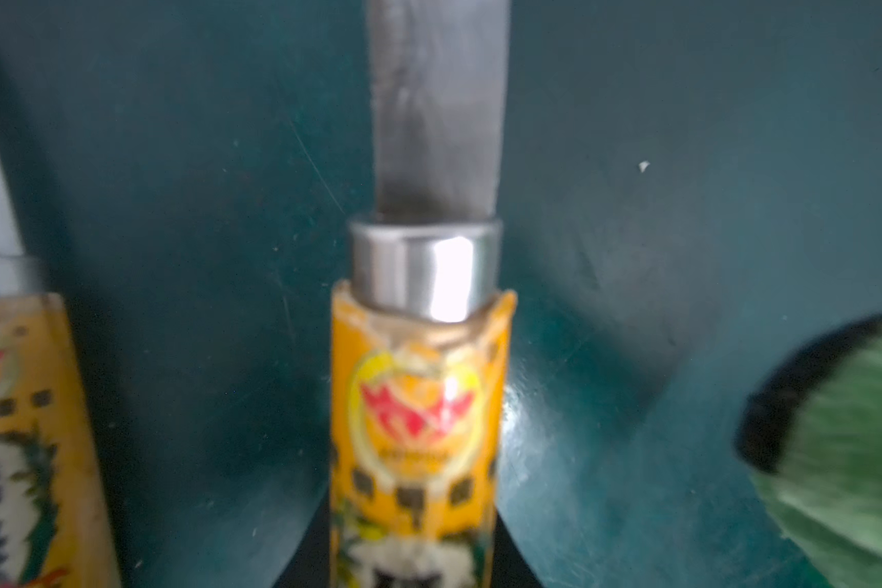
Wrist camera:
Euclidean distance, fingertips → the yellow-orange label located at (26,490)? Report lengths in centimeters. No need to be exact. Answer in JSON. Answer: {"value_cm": 8}
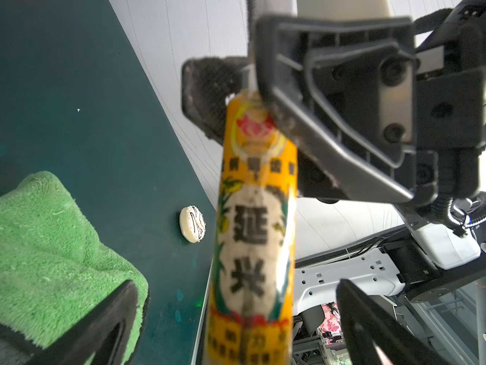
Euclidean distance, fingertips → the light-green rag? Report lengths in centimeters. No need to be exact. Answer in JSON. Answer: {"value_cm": 13}
